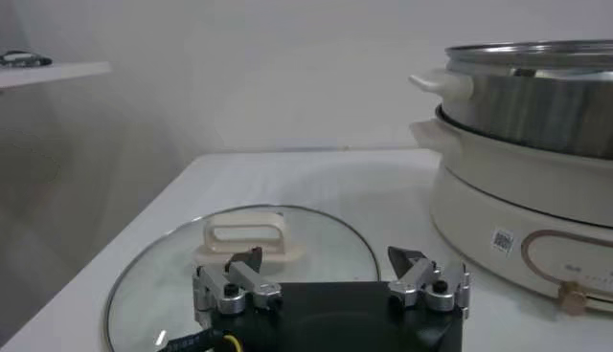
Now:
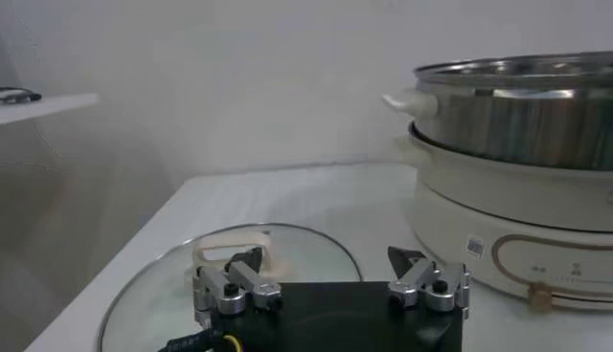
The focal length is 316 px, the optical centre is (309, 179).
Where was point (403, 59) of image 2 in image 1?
[428, 41]
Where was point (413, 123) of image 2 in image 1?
[440, 106]
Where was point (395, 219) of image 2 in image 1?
[412, 207]
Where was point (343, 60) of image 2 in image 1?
[365, 39]
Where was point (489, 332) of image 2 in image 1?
[514, 330]
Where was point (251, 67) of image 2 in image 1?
[268, 42]
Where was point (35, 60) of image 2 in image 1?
[46, 25]
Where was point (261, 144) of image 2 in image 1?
[274, 124]
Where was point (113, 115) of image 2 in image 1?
[124, 86]
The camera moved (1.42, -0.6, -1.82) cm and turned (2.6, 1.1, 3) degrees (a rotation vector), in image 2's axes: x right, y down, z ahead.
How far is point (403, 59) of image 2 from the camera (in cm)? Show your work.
Match in image 1: (428, 41)
Lens distortion: small
Without the rotation = (428, 41) rotated by (-2.6, -1.1, -3) degrees = (412, 53)
Disparity in x = 412 − 403 = 9 px, too small to triangulate
Depth by eye ≈ 65.1 cm
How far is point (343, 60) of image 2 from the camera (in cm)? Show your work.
Match in image 1: (365, 39)
Lens distortion: small
Without the rotation = (365, 39) rotated by (-2.6, -1.1, -3) degrees = (351, 54)
Disparity in x = 351 − 343 = 8 px, too small to triangulate
Depth by eye ≈ 65.0 cm
